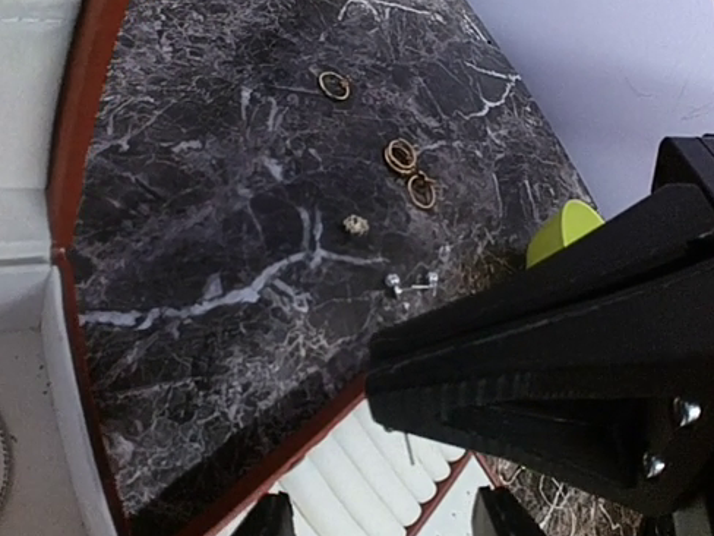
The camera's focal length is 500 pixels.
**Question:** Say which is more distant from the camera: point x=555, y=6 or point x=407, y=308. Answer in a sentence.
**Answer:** The farther one is point x=555, y=6.

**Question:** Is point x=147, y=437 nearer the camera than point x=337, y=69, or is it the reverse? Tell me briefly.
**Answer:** Going with point x=147, y=437.

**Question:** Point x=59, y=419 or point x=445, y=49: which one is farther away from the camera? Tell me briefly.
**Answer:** Point x=445, y=49.

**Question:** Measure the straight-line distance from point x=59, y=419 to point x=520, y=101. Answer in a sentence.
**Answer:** My estimate is 49.2 centimetres.

